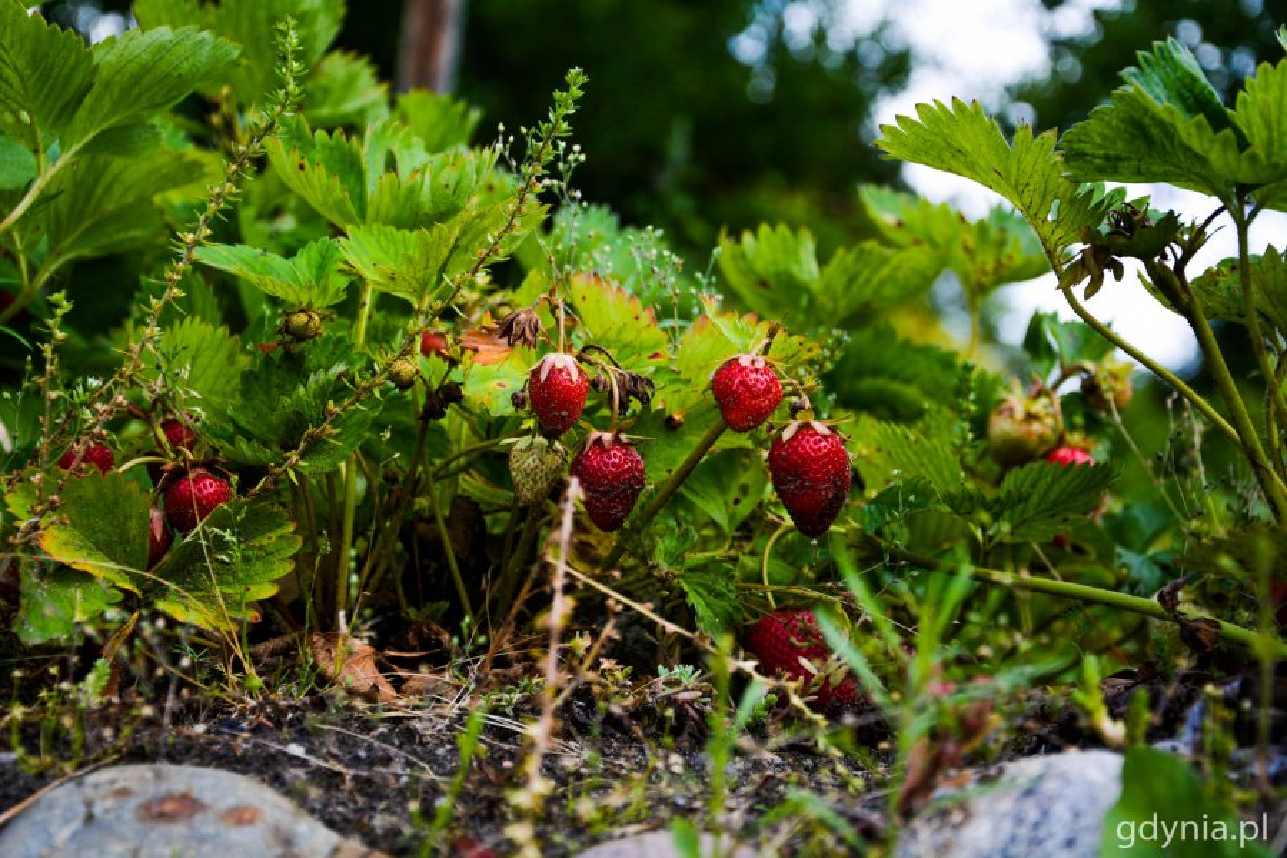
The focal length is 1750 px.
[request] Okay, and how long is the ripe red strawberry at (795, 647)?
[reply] 1.4in
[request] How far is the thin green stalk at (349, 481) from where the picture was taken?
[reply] 18.2in
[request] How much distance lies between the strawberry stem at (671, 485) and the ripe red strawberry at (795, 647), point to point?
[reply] 2.2in
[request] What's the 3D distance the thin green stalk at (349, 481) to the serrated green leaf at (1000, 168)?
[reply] 7.3in
